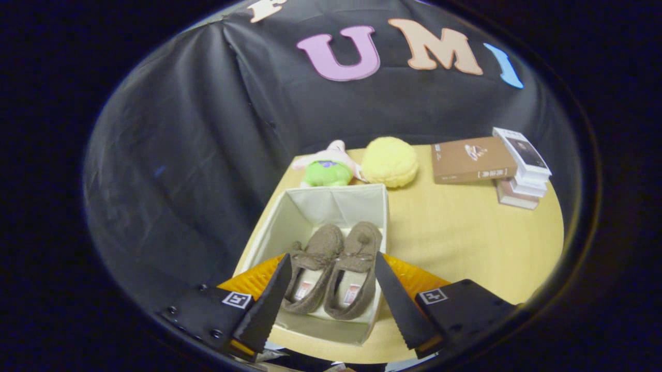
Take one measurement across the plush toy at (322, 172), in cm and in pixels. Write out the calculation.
Actual size: about 17.2 cm
Edges: (301, 183), (352, 159)
Apparent size = sqrt((352 - 301)^2 + (183 - 159)^2) = 56 px
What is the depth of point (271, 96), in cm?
62.6
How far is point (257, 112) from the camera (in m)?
0.677
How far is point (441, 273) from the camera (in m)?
0.272
